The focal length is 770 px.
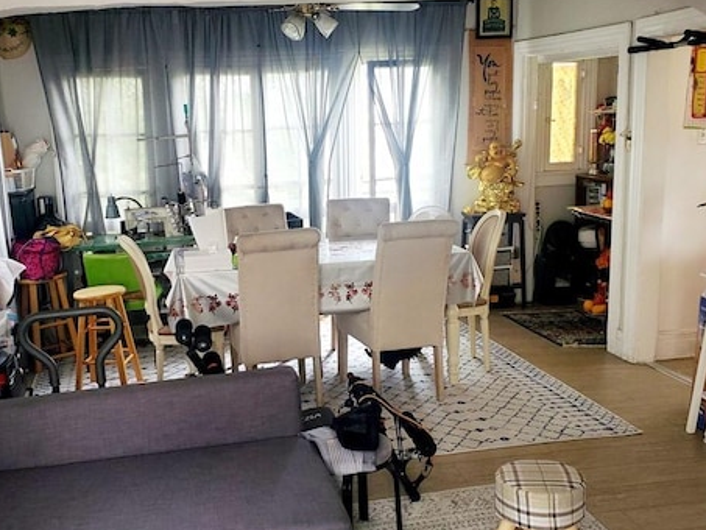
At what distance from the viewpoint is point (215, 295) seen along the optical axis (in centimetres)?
406

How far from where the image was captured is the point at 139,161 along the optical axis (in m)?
5.65

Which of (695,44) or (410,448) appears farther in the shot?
(695,44)

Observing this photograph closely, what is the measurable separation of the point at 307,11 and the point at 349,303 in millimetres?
1854

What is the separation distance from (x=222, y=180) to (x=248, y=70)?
0.84m

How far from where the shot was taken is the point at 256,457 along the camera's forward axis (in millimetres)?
2551

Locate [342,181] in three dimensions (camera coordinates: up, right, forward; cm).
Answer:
(66, -9, 607)

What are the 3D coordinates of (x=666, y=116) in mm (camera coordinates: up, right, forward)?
(862, 1804, 4564)

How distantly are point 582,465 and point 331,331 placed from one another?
228cm

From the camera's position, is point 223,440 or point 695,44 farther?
point 695,44

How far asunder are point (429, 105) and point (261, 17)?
4.87 ft

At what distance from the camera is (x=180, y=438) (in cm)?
263

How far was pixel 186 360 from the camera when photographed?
4.92 meters

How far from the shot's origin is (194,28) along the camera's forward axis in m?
5.52

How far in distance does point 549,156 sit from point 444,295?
266 cm

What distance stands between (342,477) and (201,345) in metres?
0.77

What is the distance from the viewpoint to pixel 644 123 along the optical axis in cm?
456

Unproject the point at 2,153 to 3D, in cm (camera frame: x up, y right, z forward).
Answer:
(75, -237, 503)

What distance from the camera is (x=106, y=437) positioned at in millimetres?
2564

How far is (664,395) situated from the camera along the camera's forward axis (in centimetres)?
427

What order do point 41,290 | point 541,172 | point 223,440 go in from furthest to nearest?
1. point 541,172
2. point 41,290
3. point 223,440

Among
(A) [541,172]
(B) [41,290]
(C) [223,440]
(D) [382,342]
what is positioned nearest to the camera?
(C) [223,440]

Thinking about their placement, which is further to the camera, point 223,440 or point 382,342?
point 382,342
